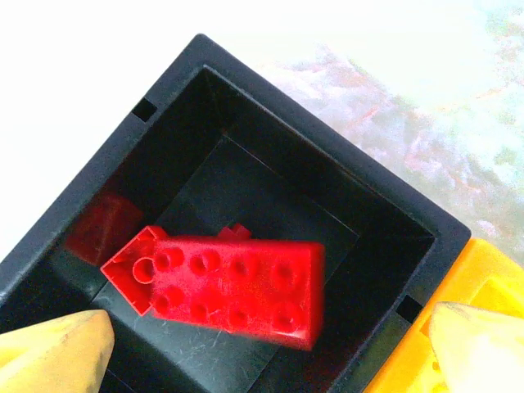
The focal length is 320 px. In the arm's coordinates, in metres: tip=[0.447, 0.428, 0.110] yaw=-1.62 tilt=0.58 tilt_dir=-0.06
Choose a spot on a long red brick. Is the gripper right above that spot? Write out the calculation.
Long red brick: at (237, 286)
Going straight down, the gripper lands at: (269, 303)
Offset right in the picture ≈ -0.012 m
Offset up in the picture ≈ 0.006 m
Picture right, in the arm's axes = (cos(yaw), sin(yaw)) = (cos(-1.62), sin(-1.62)) = (-0.049, -0.999)
Picture up, in the arm's axes = (-sin(yaw), cos(yaw)) = (0.999, -0.049)
Move = offset right × picture right + offset up × picture up = -0.012 × (-0.049, -0.999) + 0.006 × (0.999, -0.049) = (0.007, 0.012) m
New position = tip + move = (0.447, 0.428) + (0.007, 0.012) = (0.454, 0.440) m
Length of the move = √(0.007² + 0.012²) = 0.014 m
Lined up (within 0.02 m)? 0.014 < 0.02, so yes
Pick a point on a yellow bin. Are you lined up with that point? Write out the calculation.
Yellow bin: at (467, 278)
Going straight down, the gripper lands at: (269, 303)
Offset right in the picture ≈ 0.067 m
Offset up in the picture ≈ 0.010 m
Picture right, in the arm's axes = (cos(yaw), sin(yaw)) = (cos(-1.62), sin(-1.62)) = (-0.049, -0.999)
Picture up, in the arm's axes = (-sin(yaw), cos(yaw)) = (0.999, -0.049)
Move = offset right × picture right + offset up × picture up = 0.067 × (-0.049, -0.999) + 0.010 × (0.999, -0.049) = (0.007, -0.067) m
New position = tip + move = (0.447, 0.428) + (0.007, -0.067) = (0.454, 0.361) m
Length of the move = √(0.007² + (-0.067)²) = 0.067 m
Lined up (within 0.02 m)? 0.067 ≥ 0.02, so no
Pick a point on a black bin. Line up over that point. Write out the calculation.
Black bin: at (409, 221)
Going straight down, the gripper lands at: (269, 303)
Offset right in the picture ≈ 0.050 m
Offset up in the picture ≈ 0.029 m
Picture right, in the arm's axes = (cos(yaw), sin(yaw)) = (cos(-1.62), sin(-1.62)) = (-0.049, -0.999)
Picture up, in the arm's axes = (-sin(yaw), cos(yaw)) = (0.999, -0.049)
Move = offset right × picture right + offset up × picture up = 0.050 × (-0.049, -0.999) + 0.029 × (0.999, -0.049) = (0.027, -0.051) m
New position = tip + move = (0.447, 0.428) + (0.027, -0.051) = (0.474, 0.377) m
Length of the move = √(0.027² + (-0.051)²) = 0.058 m
Lined up to begin with (within 0.02 m)? 0.058 ≥ 0.02, so no
